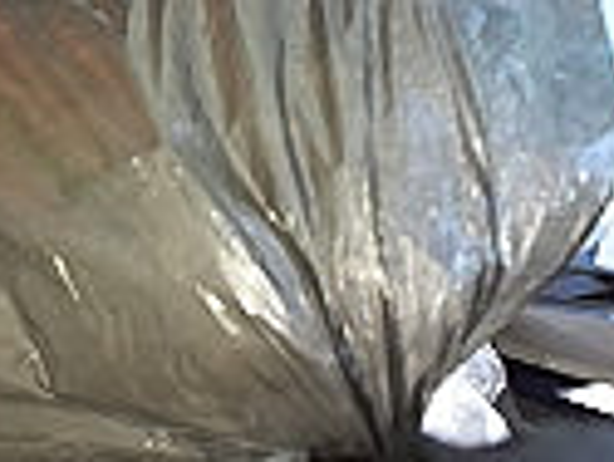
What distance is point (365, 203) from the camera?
0.128 metres

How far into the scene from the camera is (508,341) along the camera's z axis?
0.286 m

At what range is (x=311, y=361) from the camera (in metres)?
0.123

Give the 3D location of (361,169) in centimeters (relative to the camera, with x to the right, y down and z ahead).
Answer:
(1.5, -1.8, 12.9)

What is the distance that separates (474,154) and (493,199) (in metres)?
0.014

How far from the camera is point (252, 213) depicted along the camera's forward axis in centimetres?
12.6

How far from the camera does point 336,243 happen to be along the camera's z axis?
126 millimetres

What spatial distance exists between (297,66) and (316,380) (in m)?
0.091

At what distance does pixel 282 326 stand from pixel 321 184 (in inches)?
1.64

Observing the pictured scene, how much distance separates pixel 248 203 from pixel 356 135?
3.7 cm

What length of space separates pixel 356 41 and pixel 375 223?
55mm

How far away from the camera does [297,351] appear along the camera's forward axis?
0.122m

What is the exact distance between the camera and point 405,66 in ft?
0.443

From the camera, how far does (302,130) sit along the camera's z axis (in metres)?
0.131

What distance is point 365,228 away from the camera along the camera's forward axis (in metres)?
0.127

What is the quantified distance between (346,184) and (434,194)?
0.085 ft

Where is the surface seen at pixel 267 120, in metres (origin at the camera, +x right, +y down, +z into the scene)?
(-0.012, -0.033, 0.131)

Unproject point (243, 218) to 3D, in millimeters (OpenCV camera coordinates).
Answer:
(-18, -3, 125)
